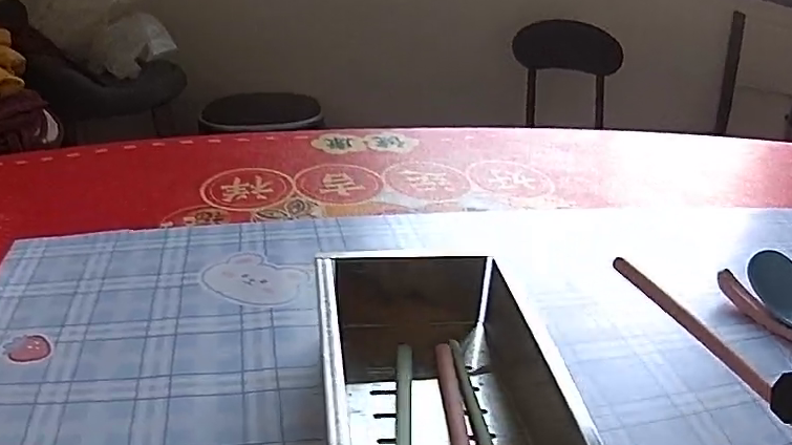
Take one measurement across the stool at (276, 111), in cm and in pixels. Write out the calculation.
Actual size ≈ 22.5 cm
Endpoints: (200, 114), (321, 110)
Apparent size = √((321 - 200)² + (114 - 110)²) = 121 px
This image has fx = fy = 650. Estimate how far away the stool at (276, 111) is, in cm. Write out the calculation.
Distance from the camera = focal length · actual size / apparent size = 650 · 22.5 / 121 = 120.9 cm
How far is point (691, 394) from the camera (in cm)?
28.9
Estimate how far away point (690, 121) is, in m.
1.44
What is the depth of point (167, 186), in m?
0.50
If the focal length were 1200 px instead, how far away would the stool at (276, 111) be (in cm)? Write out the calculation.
Distance from the camera = focal length · actual size / apparent size = 1200 · 22.5 / 121 = 223.1 cm
